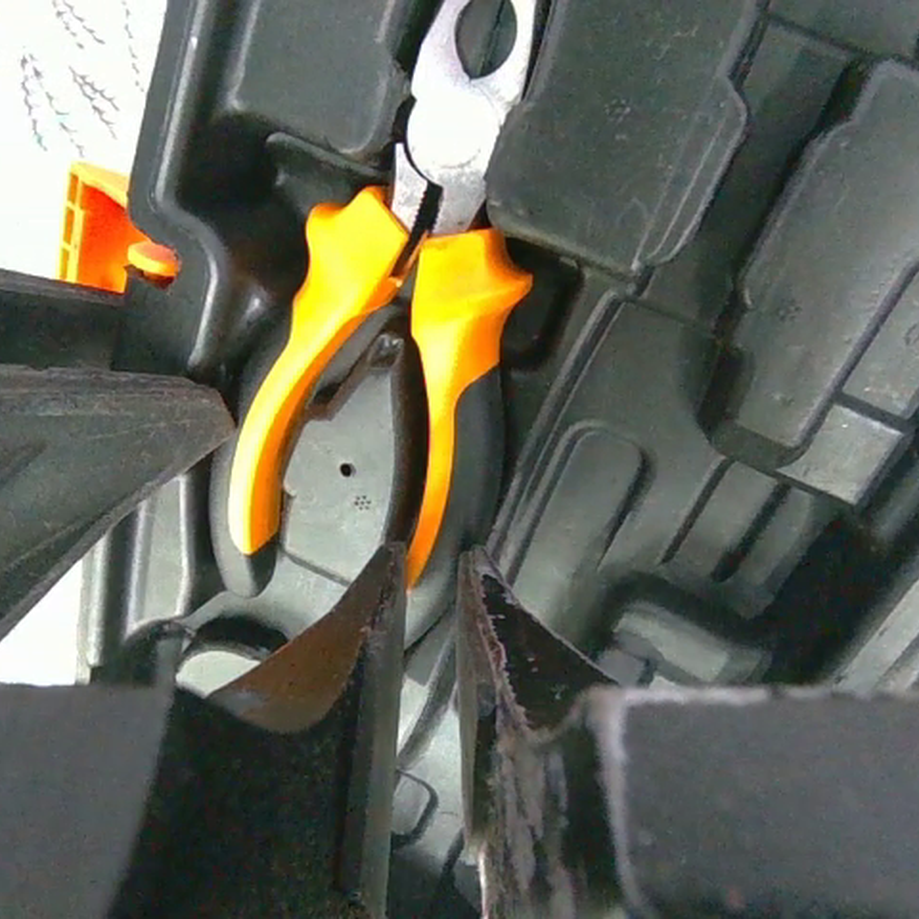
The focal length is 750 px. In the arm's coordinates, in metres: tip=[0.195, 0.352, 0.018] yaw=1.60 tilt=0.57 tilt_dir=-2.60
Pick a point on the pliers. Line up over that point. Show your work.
Pliers: at (364, 244)
Where the gripper would land: (430, 561)
Gap right in the image ≈ -0.007 m
Gap up in the image ≈ 0.061 m
Image right, in the arm's axes = (cos(yaw), sin(yaw)) = (cos(1.60), sin(1.60)) = (-0.029, 1.000)
Image up, in the arm's axes = (-sin(yaw), cos(yaw)) = (-1.000, -0.029)
Move = gap right × image right + gap up × image up = -0.007 × (-0.029, 1.000) + 0.061 × (-1.000, -0.029) = (-0.061, -0.009) m
New position = tip + move = (0.195, 0.352) + (-0.061, -0.009) = (0.134, 0.343) m
Distance to move = √((-0.061)² + (-0.009)²) = 0.062 m
Lined up already (within 0.02 m)? 0.062 ≥ 0.02, so no
